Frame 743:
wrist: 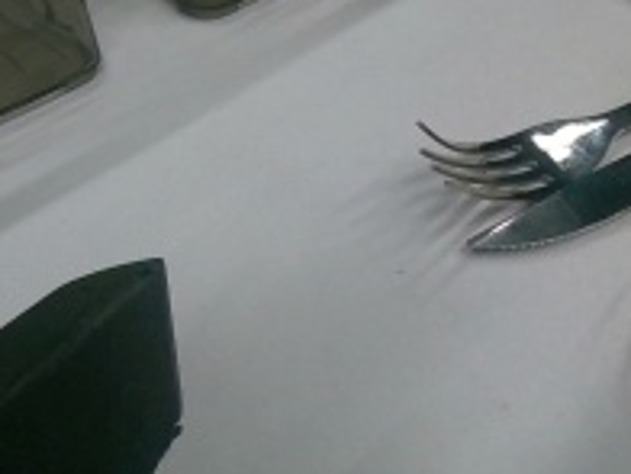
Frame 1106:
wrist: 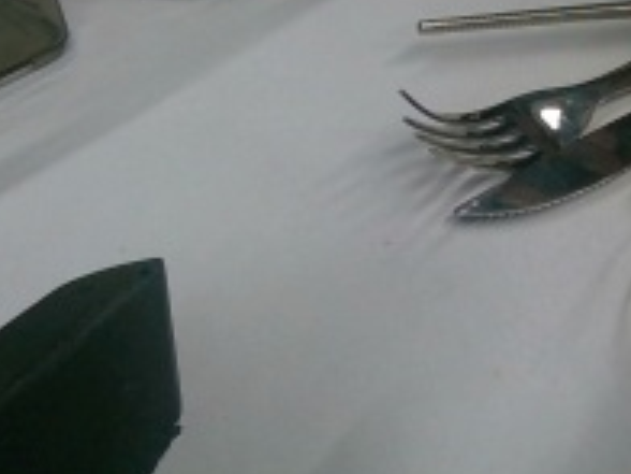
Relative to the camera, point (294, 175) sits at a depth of 17.5 cm.
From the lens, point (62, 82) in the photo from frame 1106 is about 19.5 cm away.
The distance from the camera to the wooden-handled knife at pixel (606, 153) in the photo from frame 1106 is 17.4 cm.
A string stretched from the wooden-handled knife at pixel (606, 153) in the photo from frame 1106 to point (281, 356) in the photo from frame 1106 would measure 9.9 cm.
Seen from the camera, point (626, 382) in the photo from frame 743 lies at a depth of 14.4 cm.
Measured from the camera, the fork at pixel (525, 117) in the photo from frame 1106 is 18.4 cm away.
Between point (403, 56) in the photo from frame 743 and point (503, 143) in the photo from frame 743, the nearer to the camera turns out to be point (503, 143) in the photo from frame 743.
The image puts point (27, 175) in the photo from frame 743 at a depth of 18.4 cm.
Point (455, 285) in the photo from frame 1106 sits 15.4 cm from the camera.
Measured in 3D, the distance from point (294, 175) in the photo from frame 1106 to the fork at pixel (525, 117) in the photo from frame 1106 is 6.5 cm.
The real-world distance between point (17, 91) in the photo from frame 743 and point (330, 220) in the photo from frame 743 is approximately 8.6 cm.
